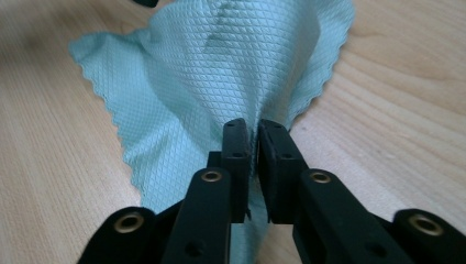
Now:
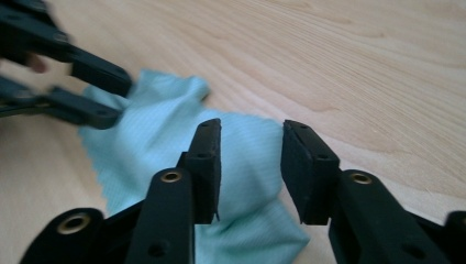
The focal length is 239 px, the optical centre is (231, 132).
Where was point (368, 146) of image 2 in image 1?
[416, 73]
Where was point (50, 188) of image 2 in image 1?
[65, 98]
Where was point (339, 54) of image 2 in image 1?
out of view
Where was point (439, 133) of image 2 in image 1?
out of view
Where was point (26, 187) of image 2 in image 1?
[41, 96]
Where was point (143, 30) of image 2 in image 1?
out of view
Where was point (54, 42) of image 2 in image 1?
moved
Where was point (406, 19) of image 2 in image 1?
out of view
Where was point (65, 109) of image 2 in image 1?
moved
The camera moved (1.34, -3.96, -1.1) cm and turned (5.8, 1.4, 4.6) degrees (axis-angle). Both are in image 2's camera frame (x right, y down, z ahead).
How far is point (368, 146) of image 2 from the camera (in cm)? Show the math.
In image 1: (416, 73)
Lens distortion: small
Without the rotation = (416, 73) rotated by (-5.8, -1.4, -4.6) degrees = (399, 85)
Disparity in y = 85 - 146 = -61 px
Pixels from centre = 85 - 132 = -47 px
Depth = (focal length · move down - pixels from centre · move ahead) / disparity = (239 · (-3.96) - (-47) · (-1.1)) / (-61) = (-946.44 - 51.7) / (-61) = -998.14 / (-61) = 16.4 cm
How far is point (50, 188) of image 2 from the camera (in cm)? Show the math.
In image 1: (65, 98)
Lens distortion: small
Without the rotation = (65, 98) rotated by (-5.8, -1.4, -4.6) degrees = (56, 136)
Disparity in y = 136 - 188 = -52 px
Pixels from centre = 136 - 132 = 4 px
Depth = (focal length · move down - pixels from centre · move ahead) / disparity = (239 · (-3.96) - 4 · (-1.1)) / (-52) = (-946.44 - (-4.4)) / (-52) = -942.04 / (-52) = 18.1 cm
